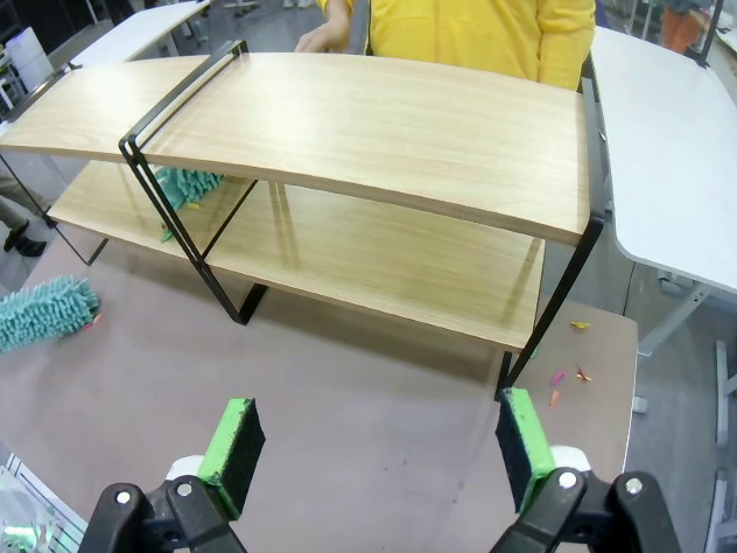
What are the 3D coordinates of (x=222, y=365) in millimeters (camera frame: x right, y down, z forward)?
(-221, 134, 604)

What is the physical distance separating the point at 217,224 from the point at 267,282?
13.0 cm

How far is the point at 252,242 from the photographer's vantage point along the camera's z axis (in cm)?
52.4

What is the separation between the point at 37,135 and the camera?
0.432 m

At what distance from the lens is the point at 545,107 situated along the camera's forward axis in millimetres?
357

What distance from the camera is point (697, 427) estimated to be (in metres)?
1.082

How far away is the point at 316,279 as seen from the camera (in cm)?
48.3

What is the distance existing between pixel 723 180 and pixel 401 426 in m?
0.960

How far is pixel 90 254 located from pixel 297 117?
663 millimetres

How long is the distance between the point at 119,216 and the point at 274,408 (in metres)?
0.382

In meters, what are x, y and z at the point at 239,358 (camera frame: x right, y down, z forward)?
(-0.195, 0.123, 0.609)

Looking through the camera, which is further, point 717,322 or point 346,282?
point 717,322

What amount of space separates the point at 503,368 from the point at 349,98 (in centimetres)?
41.5

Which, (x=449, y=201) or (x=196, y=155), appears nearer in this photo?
(x=449, y=201)

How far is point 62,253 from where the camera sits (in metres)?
0.776

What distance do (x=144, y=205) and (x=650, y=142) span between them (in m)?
1.072

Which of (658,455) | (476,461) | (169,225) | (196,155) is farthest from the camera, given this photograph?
(658,455)

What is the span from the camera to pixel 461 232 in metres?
0.508

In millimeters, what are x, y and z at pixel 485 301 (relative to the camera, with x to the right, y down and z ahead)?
(128, 27, 451)

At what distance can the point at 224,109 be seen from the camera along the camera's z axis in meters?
0.387

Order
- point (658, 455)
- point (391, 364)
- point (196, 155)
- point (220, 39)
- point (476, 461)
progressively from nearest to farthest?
point (196, 155) → point (476, 461) → point (391, 364) → point (658, 455) → point (220, 39)

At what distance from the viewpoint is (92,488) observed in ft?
1.614

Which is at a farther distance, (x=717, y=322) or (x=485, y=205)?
(x=717, y=322)
